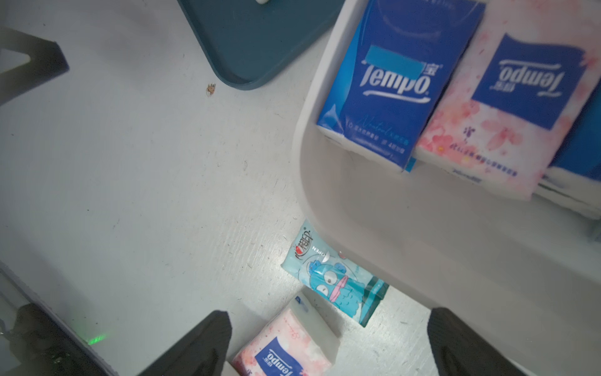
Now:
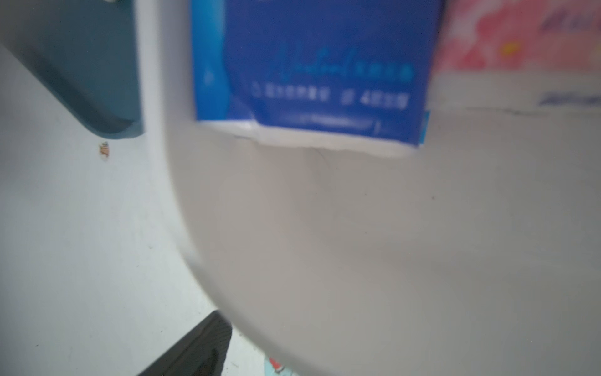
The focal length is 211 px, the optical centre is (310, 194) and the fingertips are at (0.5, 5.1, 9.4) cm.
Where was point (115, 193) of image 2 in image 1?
[206, 120]
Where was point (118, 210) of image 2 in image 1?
[203, 132]
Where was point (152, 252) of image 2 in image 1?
[218, 169]
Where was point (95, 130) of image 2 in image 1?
[219, 76]
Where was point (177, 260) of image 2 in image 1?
[236, 181]
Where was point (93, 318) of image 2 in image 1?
[149, 202]
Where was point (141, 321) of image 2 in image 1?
[188, 215]
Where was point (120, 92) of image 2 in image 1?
[243, 58]
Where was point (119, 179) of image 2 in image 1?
[213, 112]
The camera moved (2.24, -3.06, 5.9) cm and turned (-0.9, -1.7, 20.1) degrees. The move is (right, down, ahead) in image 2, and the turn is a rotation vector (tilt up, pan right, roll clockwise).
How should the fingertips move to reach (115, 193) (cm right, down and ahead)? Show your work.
In image 1: (206, 120)
Lens distortion: small
With the camera's turn undone = (206, 120) rotated by (0.9, 1.7, -20.1) degrees = (194, 156)
Disparity in x = 194 − 115 = 79 px
Pixels from centre = 194 − 310 = -116 px
Depth = (focal length × move right − pixels from centre × move ahead) ÷ disparity = (211 × 2.24 − (-116) × 5.9) ÷ 79 = (472.64 − (-684.4)) ÷ 79 = 1157.04 ÷ 79 = 14.6 cm
Right of the camera = (x − centre x) × depth ÷ focal length = (115 − 310) × 14.6 ÷ 211 = -13.5 cm
Down from the camera = (y − centre y) × depth ÷ focal length = (193 − 194) × 14.6 ÷ 211 = -0.1 cm
Offset = (right, down, depth) − fingertips = (-13.5, -0.1, 14.6) − (0.5, 5.1, 9.4) = (-14.0, -5.2, 5.2) cm
Is that point where the fingertips would close? no
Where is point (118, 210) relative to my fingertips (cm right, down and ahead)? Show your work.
In image 1: (203, 132)
Lens distortion: small
With the camera's turn undone = (203, 132) rotated by (0.9, 1.7, -20.1) degrees = (195, 169)
Disparity in x = 195 − 118 = 77 px
Pixels from centre = 195 − 310 = -115 px
Depth = (focal length × move right − pixels from centre × move ahead) ÷ disparity = (211 × 2.24 − (-115) × 5.9) ÷ 77 = (472.64 − (-678.5)) ÷ 77 = 1151.14 ÷ 77 = 14.9 cm
Right of the camera = (x − centre x) × depth ÷ focal length = (118 − 310) × 14.9 ÷ 211 = -13.6 cm
Down from the camera = (y − centre y) × depth ÷ focal length = (210 − 194) × 14.9 ÷ 211 = 1.1 cm
Offset = (right, down, depth) − fingertips = (-13.6, 1.1, 14.9) − (0.5, 5.1, 9.4) = (-14.1, -4.0, 5.5) cm
Is that point where the fingertips would close? no
